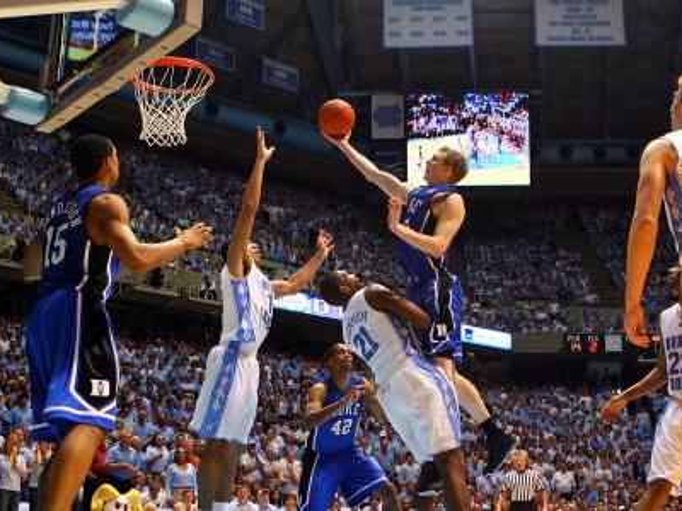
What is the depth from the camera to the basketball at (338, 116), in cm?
701.2
